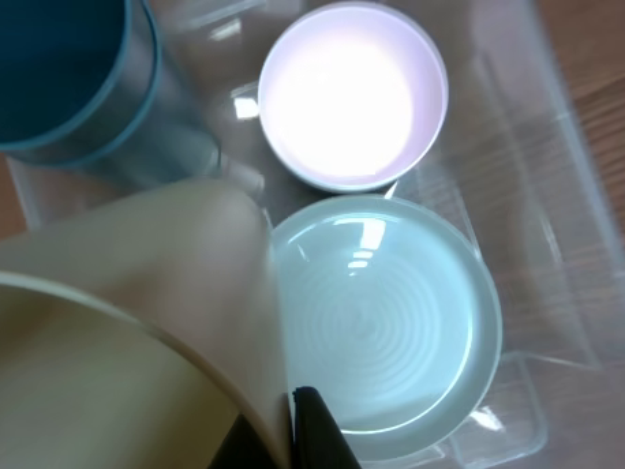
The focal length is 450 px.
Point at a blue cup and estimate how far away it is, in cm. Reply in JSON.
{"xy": [40, 79], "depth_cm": 22.8}
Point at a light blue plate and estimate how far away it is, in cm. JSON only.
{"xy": [392, 326], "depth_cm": 33.3}
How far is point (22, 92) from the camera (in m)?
0.219
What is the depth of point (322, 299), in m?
0.336
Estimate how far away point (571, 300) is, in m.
0.339
